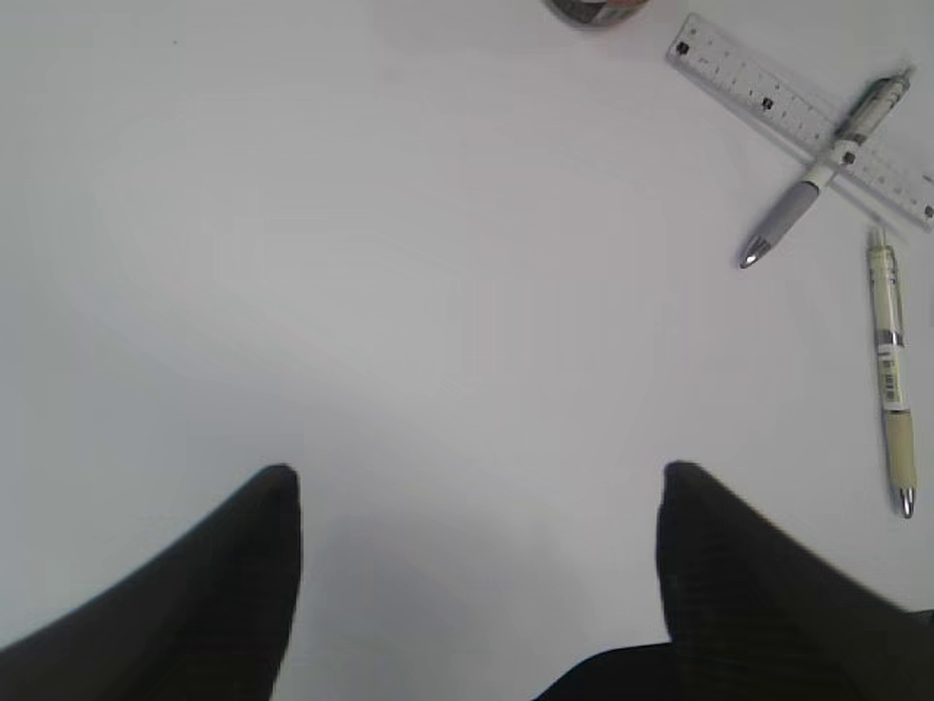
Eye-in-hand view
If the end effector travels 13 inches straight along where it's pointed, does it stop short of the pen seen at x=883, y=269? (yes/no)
no
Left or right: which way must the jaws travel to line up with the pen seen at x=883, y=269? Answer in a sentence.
To line up with the pen seen at x=883, y=269, the gripper must shift right.
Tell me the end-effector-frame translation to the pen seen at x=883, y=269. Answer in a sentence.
The hand-frame displacement from the fingertips to the pen seen at x=883, y=269 is 7.9 inches to the right, 1.1 inches down and 9.6 inches forward.
